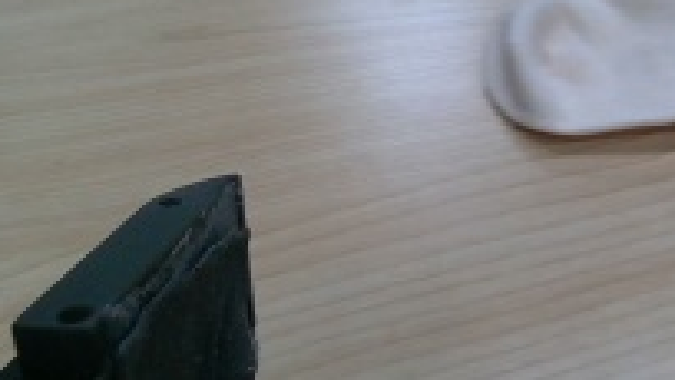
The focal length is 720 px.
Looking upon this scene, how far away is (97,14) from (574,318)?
20.9 centimetres

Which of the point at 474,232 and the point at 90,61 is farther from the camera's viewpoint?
the point at 90,61

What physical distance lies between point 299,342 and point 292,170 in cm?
6.0

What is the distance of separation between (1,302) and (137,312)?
143mm

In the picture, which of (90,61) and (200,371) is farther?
(90,61)

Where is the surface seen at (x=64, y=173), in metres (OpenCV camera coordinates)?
(-0.079, -0.005, 0.229)

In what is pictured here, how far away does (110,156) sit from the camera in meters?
0.232

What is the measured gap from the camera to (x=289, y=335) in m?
0.181

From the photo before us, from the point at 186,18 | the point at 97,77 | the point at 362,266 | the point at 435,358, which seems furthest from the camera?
the point at 186,18

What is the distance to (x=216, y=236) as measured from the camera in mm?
89

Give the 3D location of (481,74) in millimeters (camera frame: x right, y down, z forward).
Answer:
(50, -40, 245)

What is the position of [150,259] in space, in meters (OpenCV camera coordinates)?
(-0.018, 0.007, 0.076)

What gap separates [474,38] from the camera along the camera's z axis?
0.849 ft

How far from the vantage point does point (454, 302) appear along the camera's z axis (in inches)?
7.14

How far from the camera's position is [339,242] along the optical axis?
0.199 m

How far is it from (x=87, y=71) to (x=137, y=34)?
24 mm

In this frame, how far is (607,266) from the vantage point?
0.184 metres

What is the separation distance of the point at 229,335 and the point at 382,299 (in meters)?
0.097

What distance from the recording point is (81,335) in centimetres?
6.6

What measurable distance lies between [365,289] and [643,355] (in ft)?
0.236

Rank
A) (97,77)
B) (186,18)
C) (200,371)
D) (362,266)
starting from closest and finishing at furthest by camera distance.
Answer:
(200,371)
(362,266)
(97,77)
(186,18)

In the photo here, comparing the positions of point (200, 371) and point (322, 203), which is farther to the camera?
point (322, 203)

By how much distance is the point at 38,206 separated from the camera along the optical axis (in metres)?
0.220
